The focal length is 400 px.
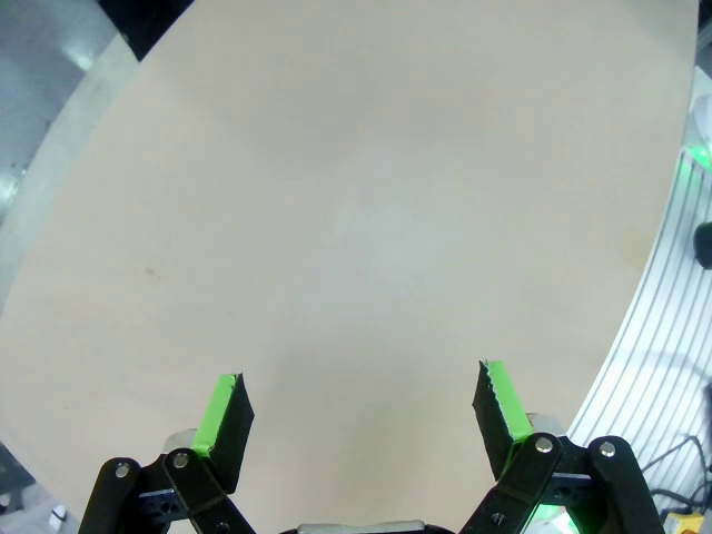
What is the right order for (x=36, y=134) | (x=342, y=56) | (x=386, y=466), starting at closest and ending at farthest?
1. (x=386, y=466)
2. (x=342, y=56)
3. (x=36, y=134)

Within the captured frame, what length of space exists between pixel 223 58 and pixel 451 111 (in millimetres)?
252

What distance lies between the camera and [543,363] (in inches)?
14.00

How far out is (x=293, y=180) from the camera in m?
0.371

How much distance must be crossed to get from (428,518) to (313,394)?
0.173 metres

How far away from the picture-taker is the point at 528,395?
0.353 metres

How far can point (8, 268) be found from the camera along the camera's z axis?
1239mm

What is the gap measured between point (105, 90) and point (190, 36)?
1308 millimetres

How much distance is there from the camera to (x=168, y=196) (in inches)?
14.57

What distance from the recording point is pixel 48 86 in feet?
4.272

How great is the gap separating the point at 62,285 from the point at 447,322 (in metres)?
0.407

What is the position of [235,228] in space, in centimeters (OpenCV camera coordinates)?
(-11.3, -4.2, 36.7)

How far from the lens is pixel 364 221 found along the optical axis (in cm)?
36.7

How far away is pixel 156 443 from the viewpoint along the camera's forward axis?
34.9 centimetres

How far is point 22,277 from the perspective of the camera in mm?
362

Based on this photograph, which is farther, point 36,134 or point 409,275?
point 36,134

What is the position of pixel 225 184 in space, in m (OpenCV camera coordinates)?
(-0.126, -0.086, 0.371)

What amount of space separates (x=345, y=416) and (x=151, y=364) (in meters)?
0.196

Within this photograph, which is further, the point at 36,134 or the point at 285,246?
the point at 36,134

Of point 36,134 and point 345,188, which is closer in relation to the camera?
point 345,188

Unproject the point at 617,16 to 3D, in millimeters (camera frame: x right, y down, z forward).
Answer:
(365, -357, 392)

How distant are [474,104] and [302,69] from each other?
0.596 ft

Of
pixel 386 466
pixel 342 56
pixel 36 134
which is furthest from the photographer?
pixel 36 134
